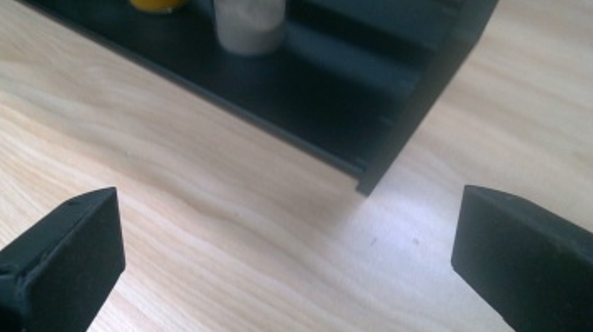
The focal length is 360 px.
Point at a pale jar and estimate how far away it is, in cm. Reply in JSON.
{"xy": [249, 14], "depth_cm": 28.3}
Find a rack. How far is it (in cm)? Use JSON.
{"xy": [334, 100], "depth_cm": 29.6}
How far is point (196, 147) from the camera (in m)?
0.283
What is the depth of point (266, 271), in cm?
23.9
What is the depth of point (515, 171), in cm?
27.1
